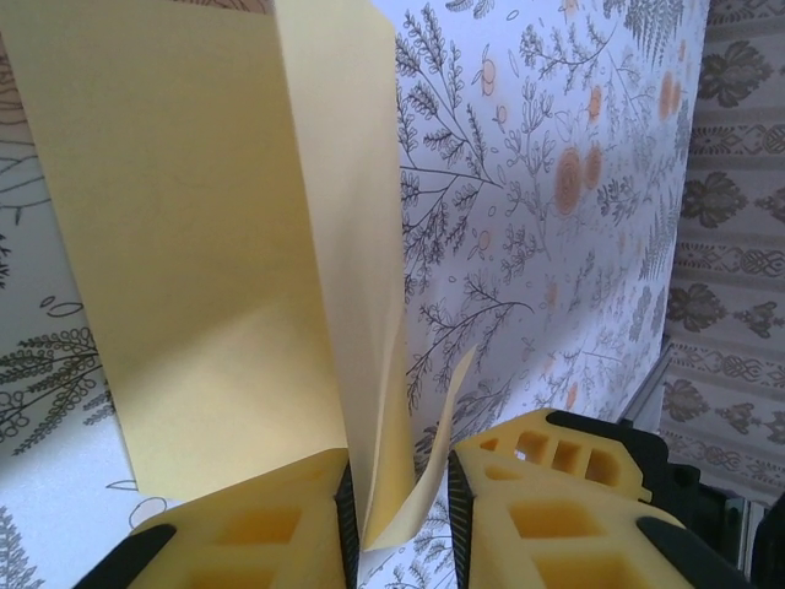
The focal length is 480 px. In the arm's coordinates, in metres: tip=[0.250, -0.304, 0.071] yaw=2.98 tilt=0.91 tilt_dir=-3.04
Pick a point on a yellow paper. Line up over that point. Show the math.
Yellow paper: pixel (209, 246)
Spot straight below the gripper: (248, 397)
Gap right in the picture ≈ -0.007 m
Gap up in the picture ≈ 0.041 m
Picture right, in the arm's axes = (cos(yaw), sin(yaw)) = (cos(2.98), sin(2.98)) = (-0.987, 0.161)
Picture up, in the arm's axes = (-sin(yaw), cos(yaw)) = (-0.161, -0.987)
Move = gap right * picture right + gap up * picture up = -0.007 * (-0.987, 0.161) + 0.041 * (-0.161, -0.987) = (0.000, -0.042) m
New position = tip + move = (0.250, -0.304) + (0.000, -0.042) = (0.250, -0.346) m
Distance to move = sqrt(0.000^2 + (-0.042)^2) = 0.042 m
Lined up before the move (within 0.02 m)? 0.042 >= 0.02, so no
